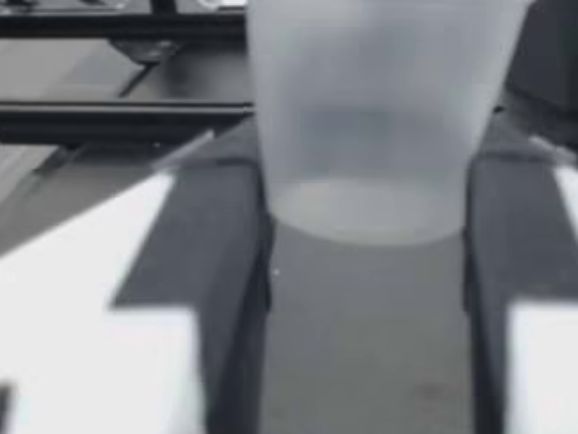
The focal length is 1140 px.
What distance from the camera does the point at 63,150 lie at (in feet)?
2.28

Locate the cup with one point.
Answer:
[383, 95]

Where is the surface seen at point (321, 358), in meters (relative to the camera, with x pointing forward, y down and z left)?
(0.444, 0.055, -0.013)

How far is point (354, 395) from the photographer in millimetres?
420

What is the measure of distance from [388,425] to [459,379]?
36mm

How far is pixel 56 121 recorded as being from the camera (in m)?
0.70

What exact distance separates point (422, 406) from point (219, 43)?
0.46 meters

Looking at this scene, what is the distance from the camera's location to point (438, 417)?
40.3cm

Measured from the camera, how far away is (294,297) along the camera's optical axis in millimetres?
488

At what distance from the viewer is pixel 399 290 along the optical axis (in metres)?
0.48

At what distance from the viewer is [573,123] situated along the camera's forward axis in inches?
21.28

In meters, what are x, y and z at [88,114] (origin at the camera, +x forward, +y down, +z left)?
(0.691, -0.062, 0.121)

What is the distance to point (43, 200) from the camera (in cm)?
62.1
